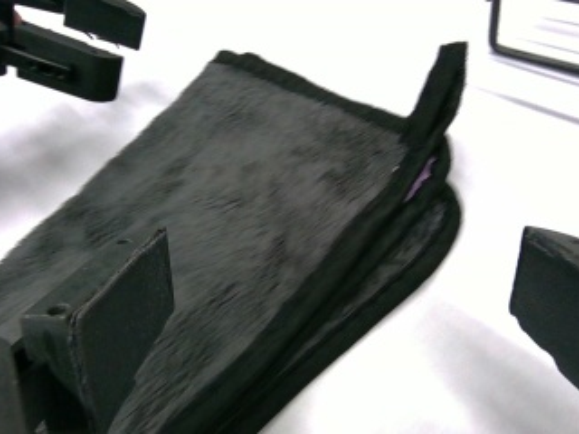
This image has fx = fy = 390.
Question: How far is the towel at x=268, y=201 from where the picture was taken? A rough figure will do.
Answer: 18 cm.

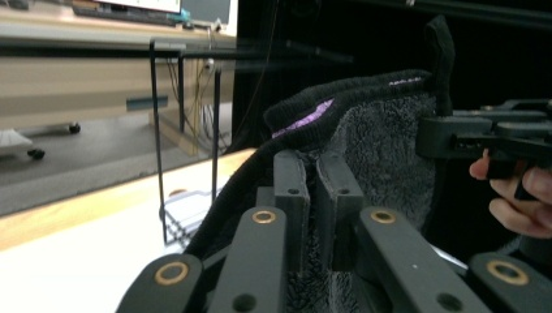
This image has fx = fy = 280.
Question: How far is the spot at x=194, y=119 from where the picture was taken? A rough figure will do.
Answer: 162 cm.

